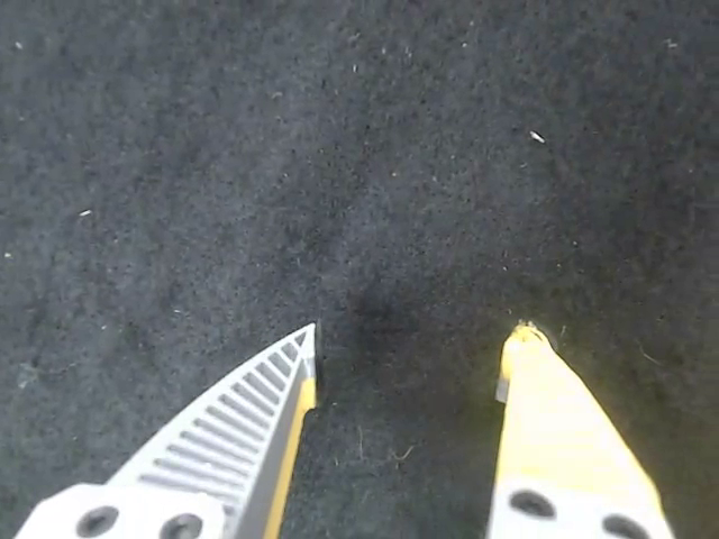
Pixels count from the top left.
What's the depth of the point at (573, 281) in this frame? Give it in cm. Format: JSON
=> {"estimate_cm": 13.8}
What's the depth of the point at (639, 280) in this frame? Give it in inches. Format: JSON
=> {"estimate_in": 5.4}
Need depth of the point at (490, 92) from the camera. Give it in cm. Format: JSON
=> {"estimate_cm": 13.3}
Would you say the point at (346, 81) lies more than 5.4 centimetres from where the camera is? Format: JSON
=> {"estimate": true}
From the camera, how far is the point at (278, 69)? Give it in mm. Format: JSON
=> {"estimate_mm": 132}
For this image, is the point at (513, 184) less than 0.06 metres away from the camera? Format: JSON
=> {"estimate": false}
